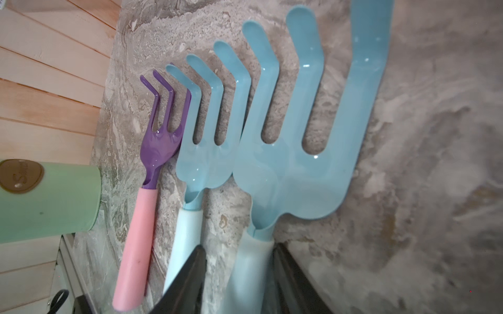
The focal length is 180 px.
1. From the jaws, how far left or right is the pink handle near <137, 248>?
A) 9.7 cm to the right
B) 9.7 cm to the left
B
2. find the forward offset of the pink handle near <137, 248> from the fingertips along the tool axis
A) 12.8 cm
B) 7.7 cm
C) 4.6 cm
C
